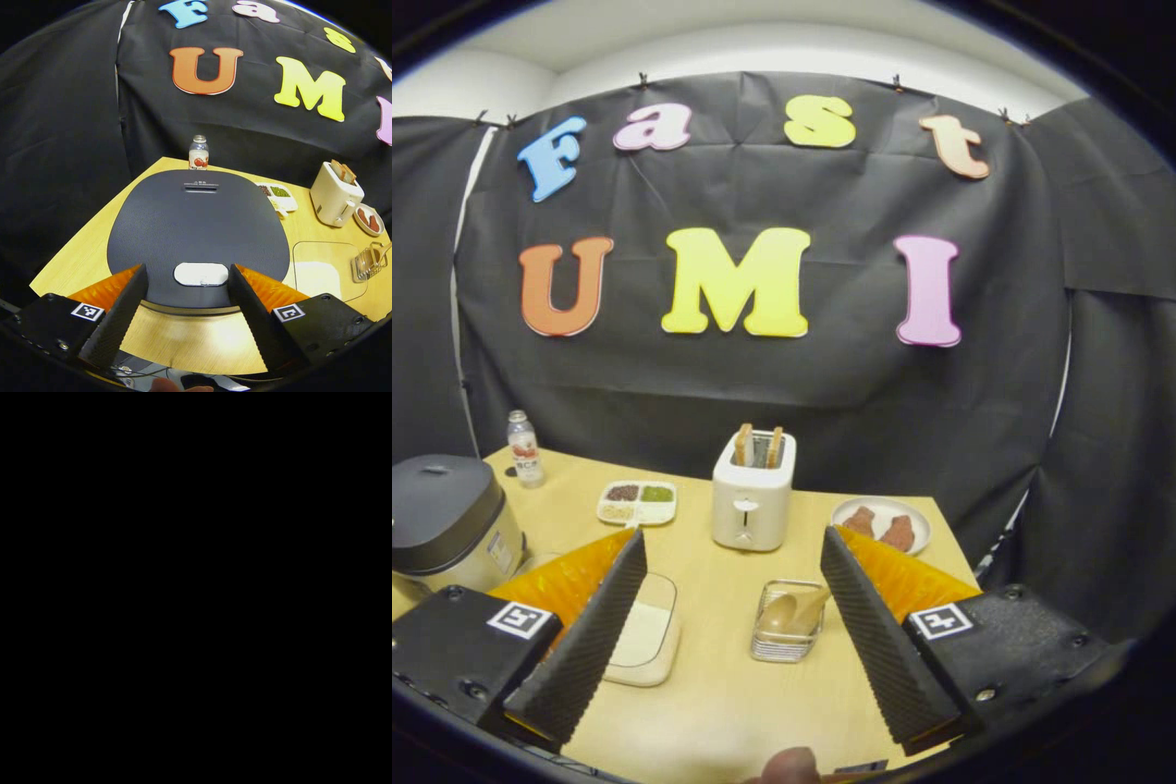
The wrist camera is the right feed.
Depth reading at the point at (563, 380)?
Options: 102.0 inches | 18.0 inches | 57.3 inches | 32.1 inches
32.1 inches
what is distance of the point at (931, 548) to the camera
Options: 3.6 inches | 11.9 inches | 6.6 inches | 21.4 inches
21.4 inches
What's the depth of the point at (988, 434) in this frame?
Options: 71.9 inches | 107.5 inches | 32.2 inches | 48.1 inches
32.2 inches
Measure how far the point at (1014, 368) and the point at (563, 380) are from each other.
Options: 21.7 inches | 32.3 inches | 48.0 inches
48.0 inches
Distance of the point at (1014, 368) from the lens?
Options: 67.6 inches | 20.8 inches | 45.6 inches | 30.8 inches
30.8 inches
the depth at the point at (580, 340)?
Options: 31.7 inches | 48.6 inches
31.7 inches
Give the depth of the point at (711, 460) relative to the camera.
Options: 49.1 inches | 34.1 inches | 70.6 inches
34.1 inches
